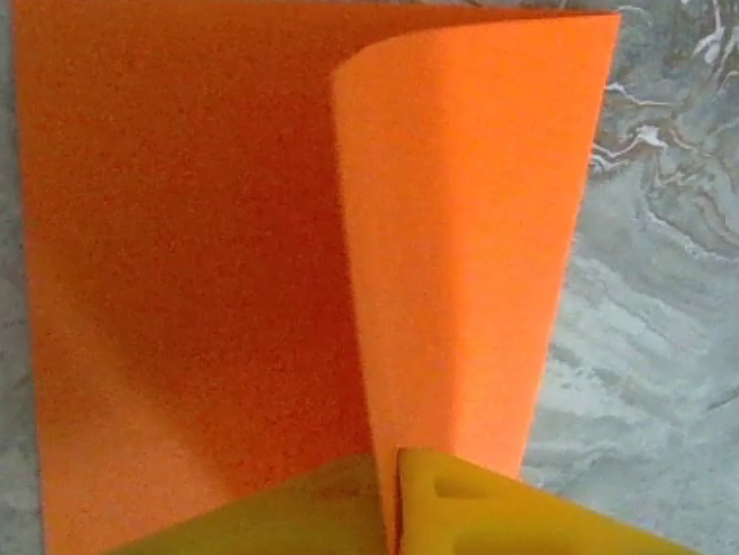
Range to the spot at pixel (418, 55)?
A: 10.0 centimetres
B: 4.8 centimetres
A

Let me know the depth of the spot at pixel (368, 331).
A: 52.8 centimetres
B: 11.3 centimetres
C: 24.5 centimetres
B

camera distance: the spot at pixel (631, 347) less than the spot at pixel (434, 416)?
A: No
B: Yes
A

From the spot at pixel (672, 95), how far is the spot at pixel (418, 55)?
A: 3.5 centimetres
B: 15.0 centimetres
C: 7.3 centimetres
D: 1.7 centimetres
C

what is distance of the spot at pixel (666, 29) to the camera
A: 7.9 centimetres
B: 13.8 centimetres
B

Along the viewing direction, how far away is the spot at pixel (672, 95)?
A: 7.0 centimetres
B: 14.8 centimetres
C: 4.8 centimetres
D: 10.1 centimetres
B

